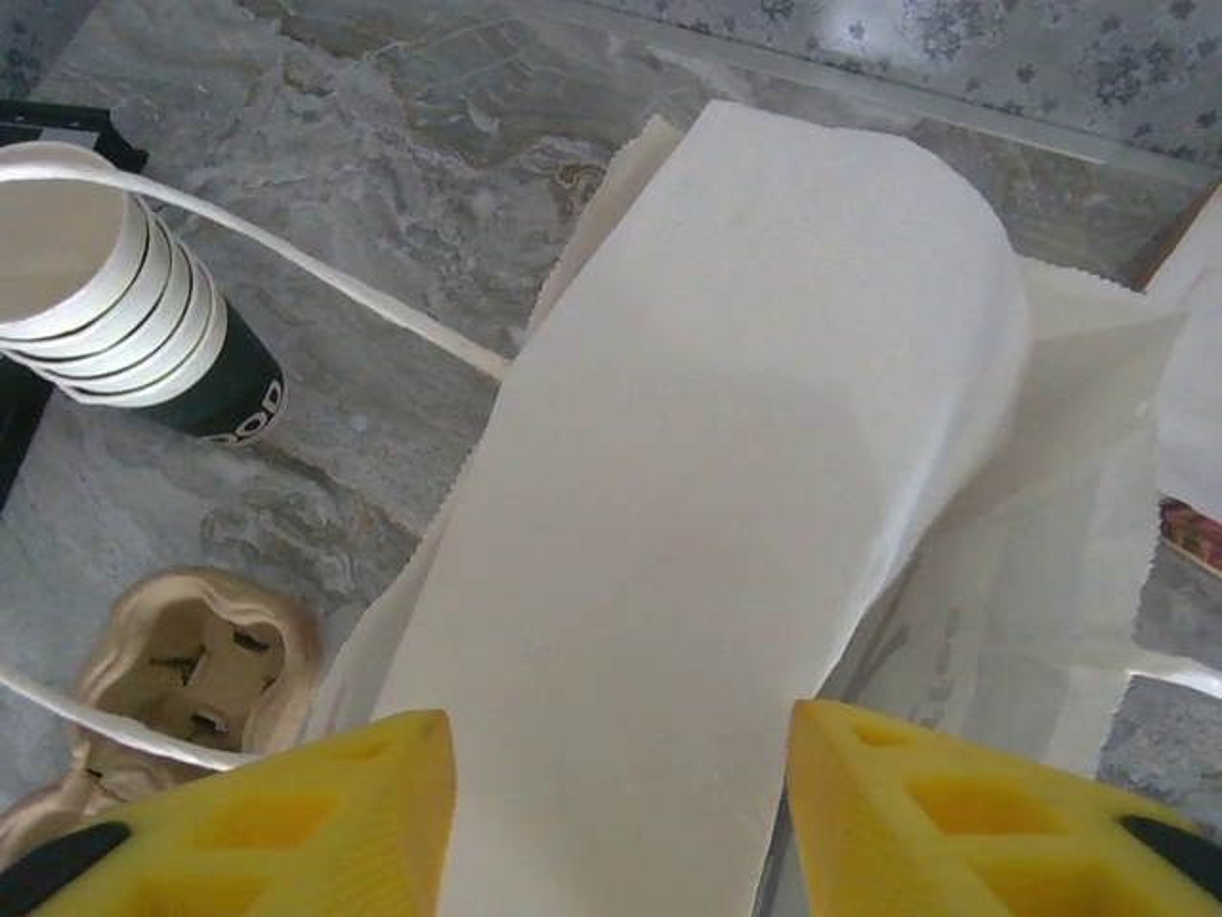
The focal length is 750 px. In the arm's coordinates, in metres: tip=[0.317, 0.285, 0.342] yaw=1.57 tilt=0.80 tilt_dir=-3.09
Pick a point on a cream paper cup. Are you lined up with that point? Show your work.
Cream paper cup: at (121, 287)
Spot straight below the gripper: (631, 741)
Error right in the image: about -0.209 m
Error up in the image: about 0.176 m
Image right, in the arm's axes = (cos(yaw), sin(yaw)) = (cos(1.57), sin(1.57)) = (0.001, 1.000)
Image up, in the arm's axes = (-sin(yaw), cos(yaw)) = (-1.000, 0.001)
Move = error right * image right + error up * image up = -0.209 * (0.001, 1.000) + 0.176 * (-1.000, 0.001) = (-0.176, -0.209) m
Target = tip + move = (0.317, 0.285) + (-0.176, -0.209) = (0.141, 0.076) m
Distance to move = sqrt((-0.176)^2 + (-0.209)^2) = 0.273 m
Lined up (within 0.02 m)? 0.273 >= 0.02, so no
